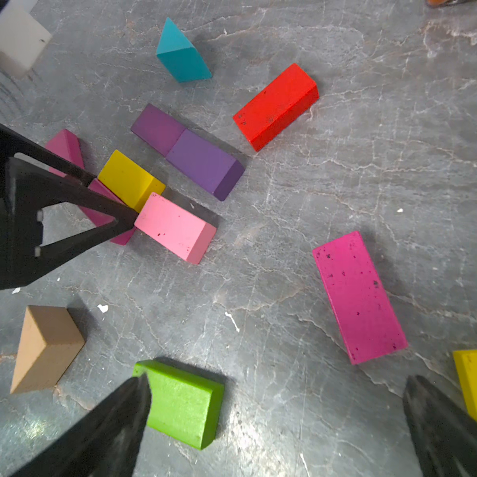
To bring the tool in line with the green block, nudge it left.
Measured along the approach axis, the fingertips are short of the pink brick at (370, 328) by 39 mm.
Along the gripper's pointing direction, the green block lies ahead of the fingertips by 35 mm.
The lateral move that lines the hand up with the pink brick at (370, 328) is 46 mm to the right.
